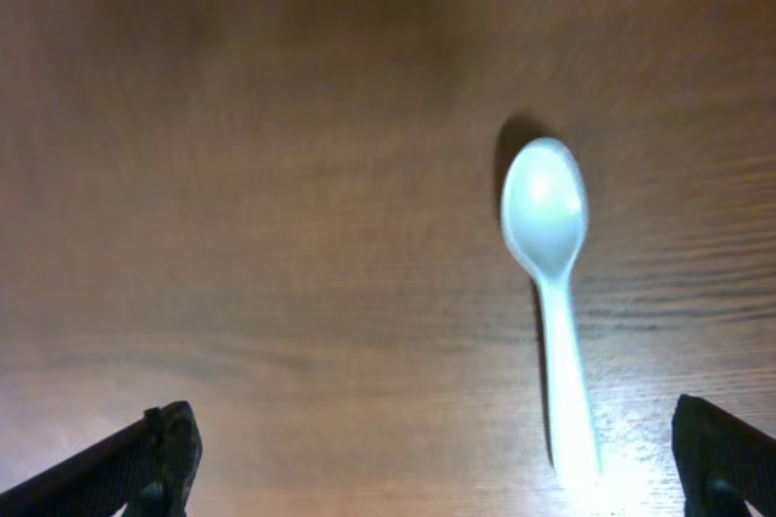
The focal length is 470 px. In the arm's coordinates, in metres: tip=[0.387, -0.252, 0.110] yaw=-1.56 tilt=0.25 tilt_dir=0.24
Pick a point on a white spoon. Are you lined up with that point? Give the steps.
White spoon: at (543, 203)
Going straight down, the gripper lands at: (439, 288)
Error right in the picture ≈ 0.042 m
Error up in the picture ≈ 0.039 m
Picture right, in the arm's axes = (cos(yaw), sin(yaw)) = (cos(-1.56), sin(-1.56)) = (0.011, -1.000)
Picture up, in the arm's axes = (-sin(yaw), cos(yaw)) = (1.000, 0.011)
Move = error right × picture right + error up × picture up = 0.042 × (0.011, -1.000) + 0.039 × (1.000, 0.011) = (0.039, -0.042) m
Goal = tip + move = (0.387, -0.252) + (0.039, -0.042) = (0.426, -0.294) m
Length of the move = √(0.039² + (-0.042)²) = 0.057 m
Lined up (within 0.02 m)? 0.057 ≥ 0.02, so no
